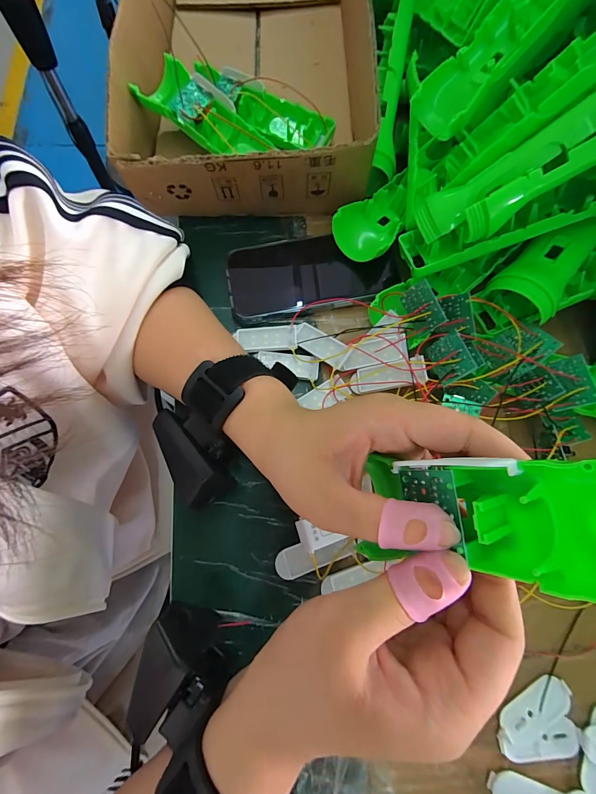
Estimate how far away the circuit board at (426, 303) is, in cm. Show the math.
Opposite edges: (411, 285), (434, 331)
Physical span: about 3.9 cm
Span in pixels = sqrt((434 - 411)^2 + (331 - 285)^2) = 51 px
Focal length: about 330 px
Distance = focal length * physical span / span in pixels = 330 * 3.9 / 51 = 25.2 cm
